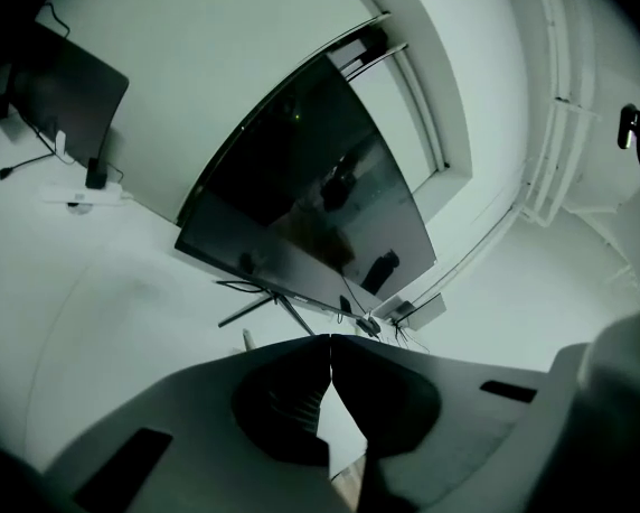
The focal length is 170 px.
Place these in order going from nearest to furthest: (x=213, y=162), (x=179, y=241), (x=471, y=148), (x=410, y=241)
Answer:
(x=179, y=241) → (x=410, y=241) → (x=213, y=162) → (x=471, y=148)

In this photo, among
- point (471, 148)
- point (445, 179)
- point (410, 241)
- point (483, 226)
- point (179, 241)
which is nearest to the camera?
point (179, 241)

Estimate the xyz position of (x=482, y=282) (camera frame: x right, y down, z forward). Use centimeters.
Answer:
(170.1, 28.6, 133.2)

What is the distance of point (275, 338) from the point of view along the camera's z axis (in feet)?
1.359

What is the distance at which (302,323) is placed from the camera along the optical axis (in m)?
0.517

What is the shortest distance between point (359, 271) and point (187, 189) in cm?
63.2

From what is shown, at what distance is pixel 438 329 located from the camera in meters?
1.466

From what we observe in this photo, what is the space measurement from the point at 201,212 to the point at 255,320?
29.4cm

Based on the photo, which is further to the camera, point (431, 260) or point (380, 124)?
point (380, 124)

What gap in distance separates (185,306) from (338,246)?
0.340m

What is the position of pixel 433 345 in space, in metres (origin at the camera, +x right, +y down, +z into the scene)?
(1.171, 0.940, 1.436)

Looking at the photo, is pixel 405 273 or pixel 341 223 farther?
pixel 405 273

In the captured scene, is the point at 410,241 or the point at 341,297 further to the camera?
the point at 341,297

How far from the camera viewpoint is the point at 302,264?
0.356 metres

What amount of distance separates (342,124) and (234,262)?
0.968 feet

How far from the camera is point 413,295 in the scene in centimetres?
142.8

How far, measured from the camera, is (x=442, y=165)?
2.574 ft

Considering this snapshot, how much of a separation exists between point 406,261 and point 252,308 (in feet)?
1.446

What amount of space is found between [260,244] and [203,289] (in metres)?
0.198

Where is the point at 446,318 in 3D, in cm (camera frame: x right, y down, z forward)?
(131.6, 65.9, 144.7)

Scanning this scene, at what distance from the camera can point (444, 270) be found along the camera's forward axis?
139.7 cm

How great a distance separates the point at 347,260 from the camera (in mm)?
382

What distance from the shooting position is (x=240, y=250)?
0.962ft
